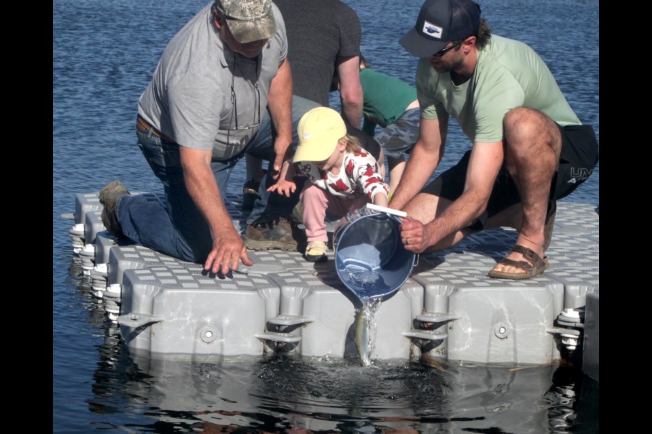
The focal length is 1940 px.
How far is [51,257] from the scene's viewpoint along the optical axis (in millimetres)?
6496

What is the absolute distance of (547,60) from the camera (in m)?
27.7

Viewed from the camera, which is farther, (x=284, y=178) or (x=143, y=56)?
(x=143, y=56)

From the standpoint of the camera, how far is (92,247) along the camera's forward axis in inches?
430

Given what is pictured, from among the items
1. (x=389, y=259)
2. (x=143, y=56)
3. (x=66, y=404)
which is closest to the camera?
(x=66, y=404)

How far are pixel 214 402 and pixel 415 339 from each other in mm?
1447

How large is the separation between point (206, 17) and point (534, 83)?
1.61 metres

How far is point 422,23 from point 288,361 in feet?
5.46

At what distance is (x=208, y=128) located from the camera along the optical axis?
883cm

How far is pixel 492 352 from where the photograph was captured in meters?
9.07

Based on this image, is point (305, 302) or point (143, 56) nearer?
point (305, 302)

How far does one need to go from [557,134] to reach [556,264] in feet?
3.15

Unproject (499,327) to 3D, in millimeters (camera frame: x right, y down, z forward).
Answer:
(806, 516, 9023)

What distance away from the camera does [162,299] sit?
858 cm

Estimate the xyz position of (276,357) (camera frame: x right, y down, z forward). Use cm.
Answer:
(-22, 64, 884)

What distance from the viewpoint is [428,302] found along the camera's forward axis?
9.08 m

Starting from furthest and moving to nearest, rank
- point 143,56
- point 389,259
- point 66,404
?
point 143,56, point 389,259, point 66,404

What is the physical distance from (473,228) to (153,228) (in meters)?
1.63

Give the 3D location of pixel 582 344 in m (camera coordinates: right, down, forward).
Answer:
(1.21, 0.60, 9.13)

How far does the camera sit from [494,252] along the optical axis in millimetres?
10469

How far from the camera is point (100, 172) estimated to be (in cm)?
1623

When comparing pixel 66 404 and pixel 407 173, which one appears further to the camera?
pixel 407 173

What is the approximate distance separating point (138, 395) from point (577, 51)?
22.0m
